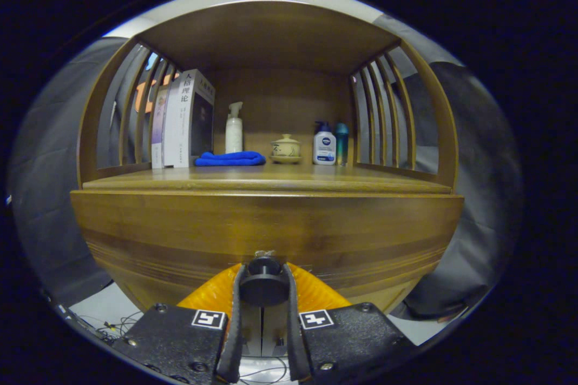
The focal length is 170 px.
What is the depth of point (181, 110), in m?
0.284
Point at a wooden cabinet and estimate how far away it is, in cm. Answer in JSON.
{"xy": [270, 224], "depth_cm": 13.3}
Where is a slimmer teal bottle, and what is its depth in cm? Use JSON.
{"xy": [342, 141], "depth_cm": 44.1}
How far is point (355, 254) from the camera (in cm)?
14.3
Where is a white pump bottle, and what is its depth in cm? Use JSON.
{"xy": [234, 130], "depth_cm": 41.2}
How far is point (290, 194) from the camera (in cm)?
13.1
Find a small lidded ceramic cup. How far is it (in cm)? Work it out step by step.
Position in the image: (286, 147)
Edges: (271, 148), (300, 148)
Span in the image = 300 - 271 = 29 px
Real span ≈ 6.8 cm
Depth = focal length · real span / span in the image = 170 · 6.8 / 29 = 39.9 cm
